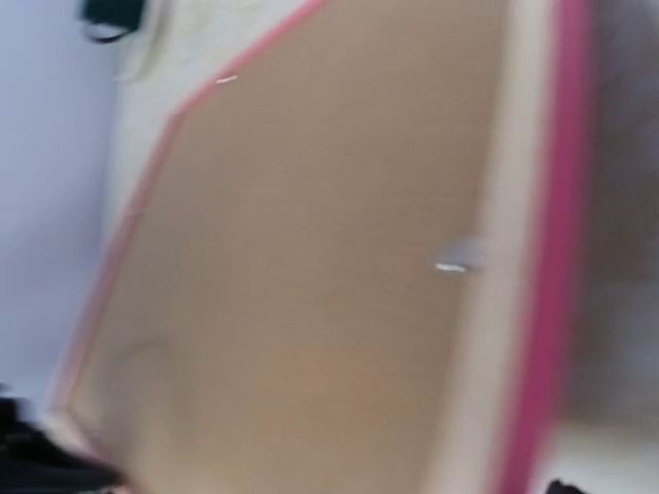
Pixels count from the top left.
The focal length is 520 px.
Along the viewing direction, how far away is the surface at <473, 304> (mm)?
about 122 millimetres
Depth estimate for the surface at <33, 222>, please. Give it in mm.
about 770 millimetres
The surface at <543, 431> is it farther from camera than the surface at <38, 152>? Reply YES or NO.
NO
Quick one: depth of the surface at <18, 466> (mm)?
about 229 millimetres
